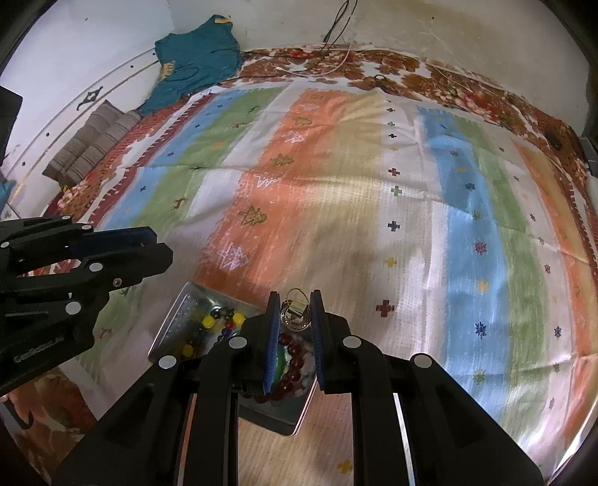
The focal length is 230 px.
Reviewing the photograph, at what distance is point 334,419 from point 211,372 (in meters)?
0.173

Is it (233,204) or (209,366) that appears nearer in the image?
(209,366)

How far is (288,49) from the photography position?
28.07 inches

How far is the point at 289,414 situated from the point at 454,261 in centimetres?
26.6

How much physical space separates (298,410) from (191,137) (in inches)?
21.94

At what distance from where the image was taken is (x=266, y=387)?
6.8 centimetres

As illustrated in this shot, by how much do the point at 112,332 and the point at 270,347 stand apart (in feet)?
0.959

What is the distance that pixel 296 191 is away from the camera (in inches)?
12.80

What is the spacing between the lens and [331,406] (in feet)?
0.579

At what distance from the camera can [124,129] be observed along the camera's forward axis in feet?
1.805

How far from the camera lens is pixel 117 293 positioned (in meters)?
0.254

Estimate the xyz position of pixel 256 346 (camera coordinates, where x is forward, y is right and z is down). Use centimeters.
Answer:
(7.8, -1.6, 3.8)

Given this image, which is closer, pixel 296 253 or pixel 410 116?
pixel 296 253

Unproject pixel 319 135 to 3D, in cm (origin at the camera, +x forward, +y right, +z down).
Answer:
(40.8, 4.1, -21.0)

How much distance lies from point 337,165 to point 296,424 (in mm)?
341

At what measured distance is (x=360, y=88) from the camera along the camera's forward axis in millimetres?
540

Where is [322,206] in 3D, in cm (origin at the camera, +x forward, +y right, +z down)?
(31.7, 3.3, -5.4)

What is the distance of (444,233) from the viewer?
0.270 metres

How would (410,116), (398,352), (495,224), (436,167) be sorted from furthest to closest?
1. (410,116)
2. (436,167)
3. (495,224)
4. (398,352)

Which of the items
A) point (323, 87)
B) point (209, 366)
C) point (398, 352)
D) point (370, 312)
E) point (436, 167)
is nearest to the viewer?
point (209, 366)

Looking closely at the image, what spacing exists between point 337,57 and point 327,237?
2.618 ft

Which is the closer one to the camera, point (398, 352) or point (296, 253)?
point (398, 352)

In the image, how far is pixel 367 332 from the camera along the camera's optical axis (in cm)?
21.9
